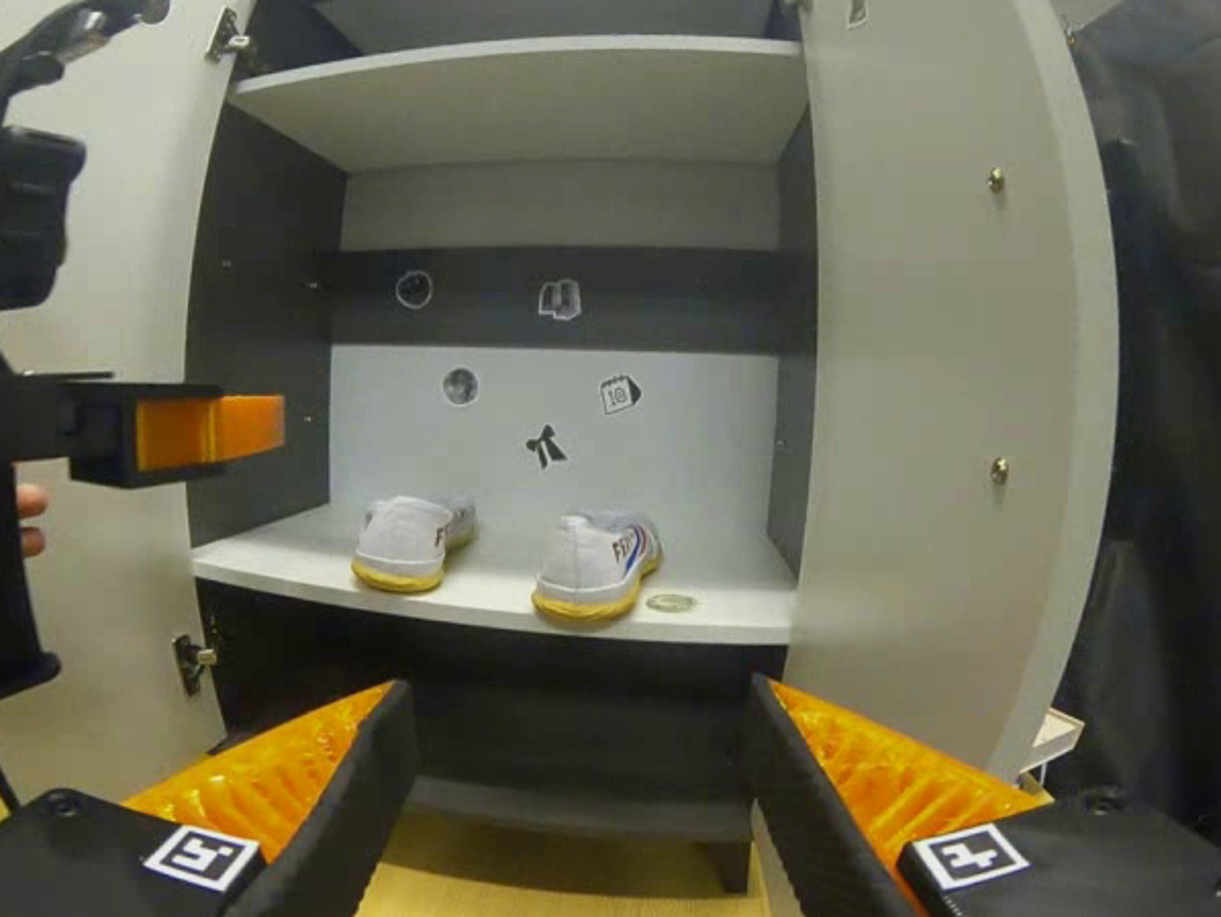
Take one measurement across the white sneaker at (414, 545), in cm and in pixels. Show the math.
Actual size ≈ 7.3 cm
Edges: (359, 543), (459, 547)
Size in the image = √((459 - 359)² + (547 - 543)²) = 100 px
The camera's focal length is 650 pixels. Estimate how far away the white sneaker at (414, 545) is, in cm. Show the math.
Depth = focal length × actual size / size in the image = 650 × 7.3 / 100 = 47.5 cm
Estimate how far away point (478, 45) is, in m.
0.425
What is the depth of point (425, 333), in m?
0.686
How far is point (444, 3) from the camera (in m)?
0.531
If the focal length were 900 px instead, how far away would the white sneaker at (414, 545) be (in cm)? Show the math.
Depth = focal length × actual size / size in the image = 900 × 7.3 / 100 = 65.7 cm
